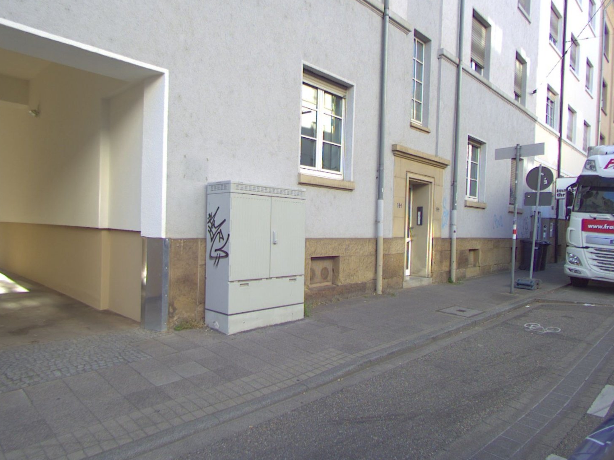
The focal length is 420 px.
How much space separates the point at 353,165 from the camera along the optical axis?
7.86 metres

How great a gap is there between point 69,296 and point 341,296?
185 inches

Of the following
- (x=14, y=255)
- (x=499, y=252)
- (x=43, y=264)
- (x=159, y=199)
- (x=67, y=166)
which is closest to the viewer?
(x=159, y=199)

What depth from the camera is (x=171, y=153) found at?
498cm

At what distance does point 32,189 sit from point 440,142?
938cm

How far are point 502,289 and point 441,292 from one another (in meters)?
1.90

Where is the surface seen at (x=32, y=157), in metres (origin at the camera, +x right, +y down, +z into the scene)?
(-5.74, -1.47, 8.22)

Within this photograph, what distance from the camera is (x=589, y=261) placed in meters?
11.4

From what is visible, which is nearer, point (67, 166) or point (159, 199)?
point (159, 199)

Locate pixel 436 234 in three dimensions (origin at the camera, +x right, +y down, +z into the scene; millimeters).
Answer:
(3140, 110, 10551)

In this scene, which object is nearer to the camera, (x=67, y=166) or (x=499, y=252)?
(x=67, y=166)

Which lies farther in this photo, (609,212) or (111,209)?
(609,212)

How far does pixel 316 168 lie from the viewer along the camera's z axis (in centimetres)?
737

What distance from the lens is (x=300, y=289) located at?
602 centimetres

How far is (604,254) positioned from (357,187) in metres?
7.31

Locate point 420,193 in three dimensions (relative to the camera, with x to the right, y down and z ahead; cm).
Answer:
(276, -87, 1052)

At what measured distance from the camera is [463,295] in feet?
28.8

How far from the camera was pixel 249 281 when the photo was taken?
17.4 ft

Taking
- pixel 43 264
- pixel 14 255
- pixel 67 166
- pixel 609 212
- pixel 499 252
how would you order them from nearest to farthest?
pixel 67 166
pixel 43 264
pixel 14 255
pixel 609 212
pixel 499 252

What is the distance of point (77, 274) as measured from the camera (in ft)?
22.1

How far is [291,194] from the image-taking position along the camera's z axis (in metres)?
5.84

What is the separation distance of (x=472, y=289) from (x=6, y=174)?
11.5 meters

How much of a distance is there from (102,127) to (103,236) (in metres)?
1.56
